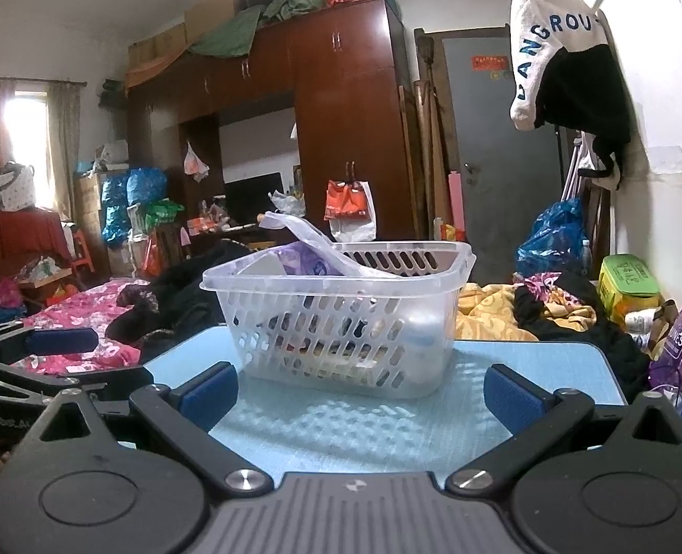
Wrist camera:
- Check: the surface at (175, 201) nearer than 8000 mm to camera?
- Yes.
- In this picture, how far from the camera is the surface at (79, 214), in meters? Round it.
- 3.12 m.
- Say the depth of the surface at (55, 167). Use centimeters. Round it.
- 282 cm.
